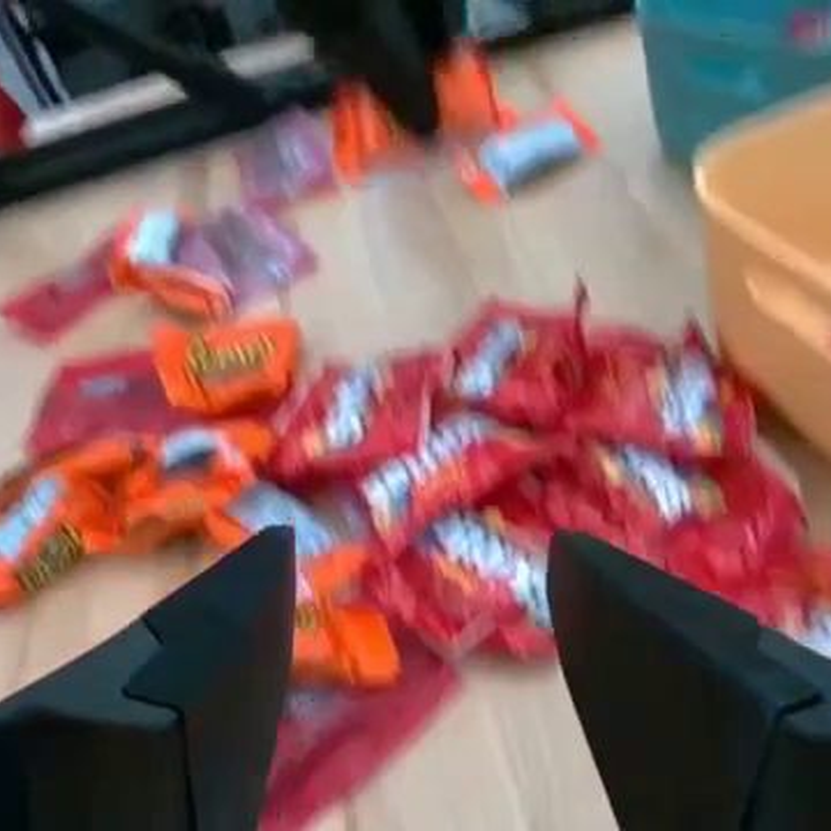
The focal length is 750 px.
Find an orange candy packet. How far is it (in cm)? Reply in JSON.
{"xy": [225, 365], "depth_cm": 34.9}
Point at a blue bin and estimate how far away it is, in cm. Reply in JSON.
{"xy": [728, 61], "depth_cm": 33.0}
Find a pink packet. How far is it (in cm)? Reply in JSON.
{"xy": [287, 171], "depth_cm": 50.4}
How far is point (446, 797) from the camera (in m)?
0.213
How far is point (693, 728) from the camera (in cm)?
7.0
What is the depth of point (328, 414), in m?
0.301
